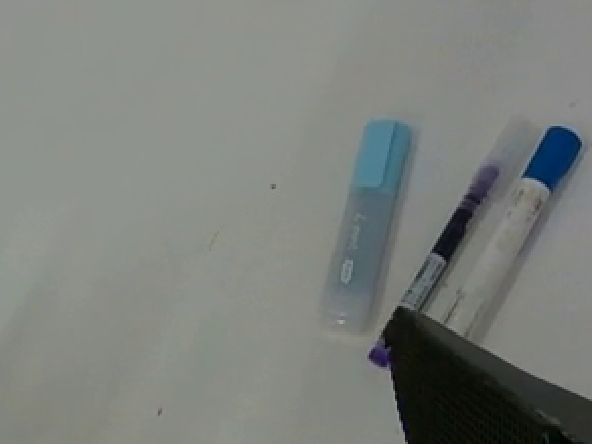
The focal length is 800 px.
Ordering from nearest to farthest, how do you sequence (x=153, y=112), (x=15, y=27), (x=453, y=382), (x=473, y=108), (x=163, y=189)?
1. (x=453, y=382)
2. (x=473, y=108)
3. (x=163, y=189)
4. (x=153, y=112)
5. (x=15, y=27)

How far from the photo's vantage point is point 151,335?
1.376 feet

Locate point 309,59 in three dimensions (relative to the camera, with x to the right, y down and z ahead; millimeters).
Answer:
(7, -97, 484)

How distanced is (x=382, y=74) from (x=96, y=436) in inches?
9.96

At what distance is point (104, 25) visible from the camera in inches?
22.35

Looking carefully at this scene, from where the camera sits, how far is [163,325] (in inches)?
16.54

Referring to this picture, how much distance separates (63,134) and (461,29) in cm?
26.0

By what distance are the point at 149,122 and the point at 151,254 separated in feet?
0.326

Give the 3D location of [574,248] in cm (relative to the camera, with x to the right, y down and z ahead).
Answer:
(12.1, 1.2, 37.3)

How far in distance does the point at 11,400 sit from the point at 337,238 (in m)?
0.202

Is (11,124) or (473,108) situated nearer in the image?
(473,108)

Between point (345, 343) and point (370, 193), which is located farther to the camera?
point (370, 193)

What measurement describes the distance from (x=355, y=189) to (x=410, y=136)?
4.3 cm

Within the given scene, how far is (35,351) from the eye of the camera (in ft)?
1.438

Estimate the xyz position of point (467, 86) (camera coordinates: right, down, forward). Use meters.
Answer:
(0.088, -0.072, 0.436)

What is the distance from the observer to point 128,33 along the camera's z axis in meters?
0.553

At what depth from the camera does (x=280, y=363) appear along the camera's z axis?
0.388 meters

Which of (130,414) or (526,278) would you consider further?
(130,414)

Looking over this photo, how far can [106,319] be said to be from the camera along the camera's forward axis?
17.09 inches

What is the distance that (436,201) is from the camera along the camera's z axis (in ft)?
1.332

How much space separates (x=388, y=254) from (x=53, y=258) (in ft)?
0.668

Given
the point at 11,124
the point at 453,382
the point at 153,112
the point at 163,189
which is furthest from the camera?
the point at 11,124

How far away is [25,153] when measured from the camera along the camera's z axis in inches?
20.71
